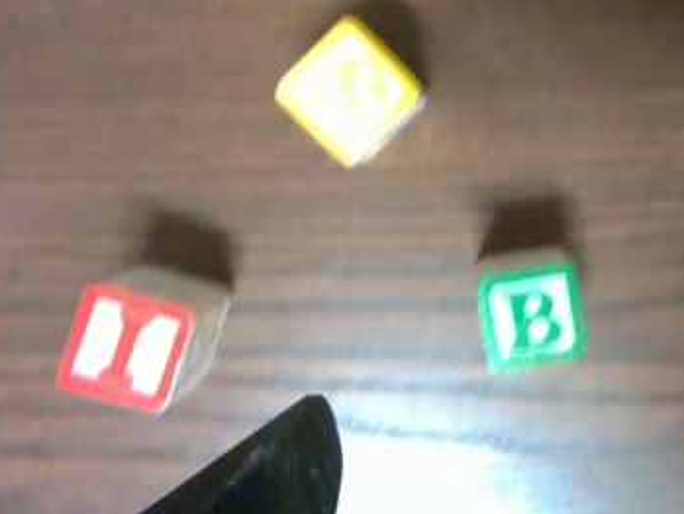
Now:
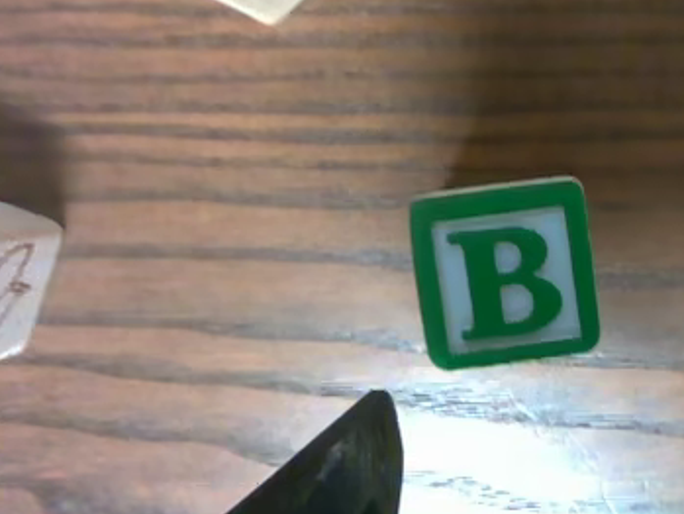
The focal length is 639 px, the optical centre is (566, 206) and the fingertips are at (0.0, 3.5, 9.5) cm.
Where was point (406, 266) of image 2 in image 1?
[458, 308]
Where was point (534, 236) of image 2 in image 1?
[548, 293]
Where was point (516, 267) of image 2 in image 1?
[538, 311]
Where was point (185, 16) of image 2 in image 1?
[308, 158]
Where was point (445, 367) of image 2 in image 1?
[501, 371]
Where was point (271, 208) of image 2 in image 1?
[369, 275]
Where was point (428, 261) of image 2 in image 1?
[488, 310]
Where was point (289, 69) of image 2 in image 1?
[376, 190]
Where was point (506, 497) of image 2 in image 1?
[523, 444]
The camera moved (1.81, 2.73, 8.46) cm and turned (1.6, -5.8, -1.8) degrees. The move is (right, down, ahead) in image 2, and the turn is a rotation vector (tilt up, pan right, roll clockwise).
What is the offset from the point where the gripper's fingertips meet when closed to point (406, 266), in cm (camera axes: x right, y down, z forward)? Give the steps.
Same point in image 1: (458, 308)
Lens distortion: small
Corrected for the turn = (458, 308) rotated by (-1.6, 5.8, 1.8) degrees = (520, 323)
Shift in x = 520 - 406 = 114 px
Pixels from centre = 520 - 566 = -46 px
Depth = (focal length * move right - pixels from centre * move ahead) / shift = (639 * 1.81 - (-46) * 8.46) / 114 = (1156.59 - (-389.16)) / 114 = 1545.75 / 114 = 13.6 cm
Right of the camera = (x - centre x) * depth / focal length = (406 - 566) * 13.6 / 639 = -3.4 cm
Down from the camera = (y - centre y) * depth / focal length = (266 - 206) * 13.6 / 639 = 1.3 cm
Offset = (right, down, depth) - fingertips = (-3.4, 1.3, 13.6) - (0.0, 3.5, 9.5) = (-3.4, -2.2, 4.1) cm
Between the fingers? no
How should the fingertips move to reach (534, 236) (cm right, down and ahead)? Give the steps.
Same point in image 1: (548, 293)
Lens distortion: small
Corrected for the turn = (548, 293) rotated by (-1.6, 5.8, 1.8) degrees = (610, 312)
Shift in x = 610 - 534 = 76 px
Pixels from centre = 610 - 566 = 44 px
Depth = (focal length * move right - pixels from centre * move ahead) / shift = (639 * 1.81 - 44 * 8.46) / 76 = (1156.59 - 372.24) / 76 = 784.35 / 76 = 10.3 cm
Right of the camera = (x - centre x) * depth / focal length = (534 - 566) * 10.3 / 639 = -0.5 cm
Down from the camera = (y - centre y) * depth / focal length = (236 - 206) * 10.3 / 639 = 0.5 cm
Offset = (right, down, depth) - fingertips = (-0.5, 0.5, 10.3) - (0.0, 3.5, 9.5) = (-0.5, -3.0, 0.8) cm
Between the fingers? no
